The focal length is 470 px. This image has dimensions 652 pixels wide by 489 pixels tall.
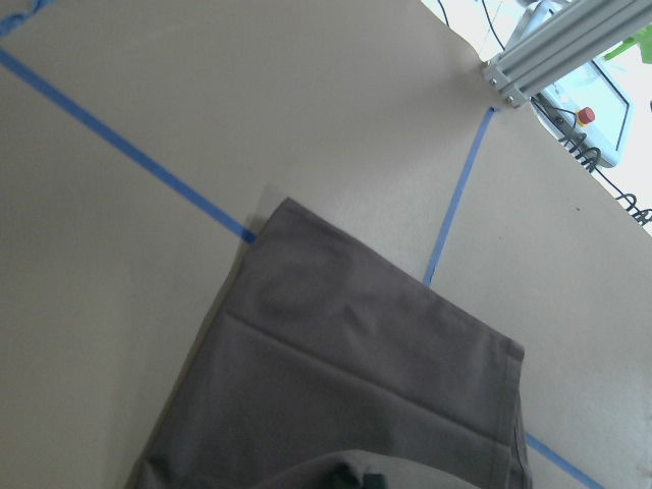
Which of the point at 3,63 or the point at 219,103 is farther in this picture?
the point at 219,103

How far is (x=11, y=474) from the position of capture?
273 millimetres

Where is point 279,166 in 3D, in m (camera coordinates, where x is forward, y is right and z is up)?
(0.424, -0.042, 0.072)

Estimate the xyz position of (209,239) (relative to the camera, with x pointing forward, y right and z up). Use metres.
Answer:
(0.372, -0.092, 0.006)

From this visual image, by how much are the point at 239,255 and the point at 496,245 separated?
12.23 inches

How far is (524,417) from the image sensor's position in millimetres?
492

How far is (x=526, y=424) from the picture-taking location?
19.32 inches

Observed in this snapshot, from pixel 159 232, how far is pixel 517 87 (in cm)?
48.0

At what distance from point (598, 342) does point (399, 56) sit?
429 millimetres

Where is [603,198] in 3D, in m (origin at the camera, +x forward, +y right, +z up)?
(0.692, 0.406, 0.072)

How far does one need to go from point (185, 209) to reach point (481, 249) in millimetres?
325

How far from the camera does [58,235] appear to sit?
1.048ft

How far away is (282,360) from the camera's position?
0.375 meters

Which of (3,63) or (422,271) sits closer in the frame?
(3,63)

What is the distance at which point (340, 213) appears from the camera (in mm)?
443

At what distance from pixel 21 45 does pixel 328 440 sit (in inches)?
14.74

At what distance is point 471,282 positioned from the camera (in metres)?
0.505

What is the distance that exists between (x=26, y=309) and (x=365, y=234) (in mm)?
277

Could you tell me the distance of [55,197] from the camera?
325mm

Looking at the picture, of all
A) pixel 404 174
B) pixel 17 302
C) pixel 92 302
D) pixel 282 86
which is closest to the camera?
pixel 17 302

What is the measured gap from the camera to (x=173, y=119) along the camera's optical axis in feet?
1.264

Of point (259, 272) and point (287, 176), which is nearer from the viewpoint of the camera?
point (259, 272)

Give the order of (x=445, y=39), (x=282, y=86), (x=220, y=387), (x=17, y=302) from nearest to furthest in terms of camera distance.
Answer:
(x=17, y=302) → (x=220, y=387) → (x=282, y=86) → (x=445, y=39)
